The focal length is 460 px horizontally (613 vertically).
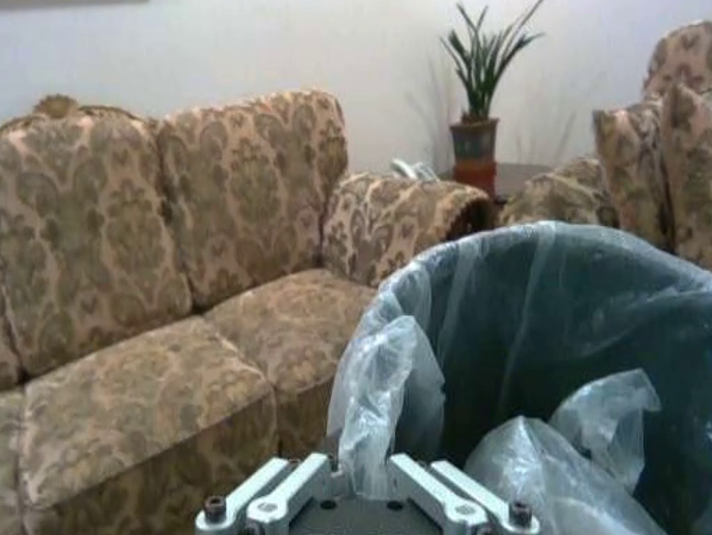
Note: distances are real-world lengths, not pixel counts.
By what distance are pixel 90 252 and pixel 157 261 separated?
0.21 m

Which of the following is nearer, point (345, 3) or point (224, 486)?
point (224, 486)

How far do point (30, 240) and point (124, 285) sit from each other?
28.7 cm

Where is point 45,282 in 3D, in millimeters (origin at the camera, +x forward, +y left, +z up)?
(1347, 969, -35)

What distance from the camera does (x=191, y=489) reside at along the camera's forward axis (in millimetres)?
1019

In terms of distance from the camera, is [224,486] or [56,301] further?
[56,301]

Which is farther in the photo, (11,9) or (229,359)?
(11,9)

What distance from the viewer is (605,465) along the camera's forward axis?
24.2cm

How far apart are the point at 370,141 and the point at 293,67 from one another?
520 mm

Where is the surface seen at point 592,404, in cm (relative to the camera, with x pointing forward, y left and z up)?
(26.3, -13.4, -5.9)

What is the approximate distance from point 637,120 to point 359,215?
89.8 cm

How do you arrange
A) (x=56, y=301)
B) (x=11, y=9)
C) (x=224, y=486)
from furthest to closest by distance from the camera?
(x=11, y=9) > (x=56, y=301) > (x=224, y=486)

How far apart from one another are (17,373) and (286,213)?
98.0 cm

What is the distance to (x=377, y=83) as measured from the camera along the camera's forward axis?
2432 millimetres

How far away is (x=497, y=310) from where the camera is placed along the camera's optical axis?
0.30 meters

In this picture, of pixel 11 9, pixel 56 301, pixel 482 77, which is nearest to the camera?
pixel 56 301

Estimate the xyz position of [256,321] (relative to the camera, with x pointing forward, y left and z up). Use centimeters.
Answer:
(144.8, 32.7, -13.2)

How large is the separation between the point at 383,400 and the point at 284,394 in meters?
1.00

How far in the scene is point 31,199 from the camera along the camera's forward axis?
133.7 centimetres

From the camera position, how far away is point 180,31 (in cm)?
182.0

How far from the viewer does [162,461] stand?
97.2 cm

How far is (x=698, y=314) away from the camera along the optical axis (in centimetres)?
25.7

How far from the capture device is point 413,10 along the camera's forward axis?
98.74 inches
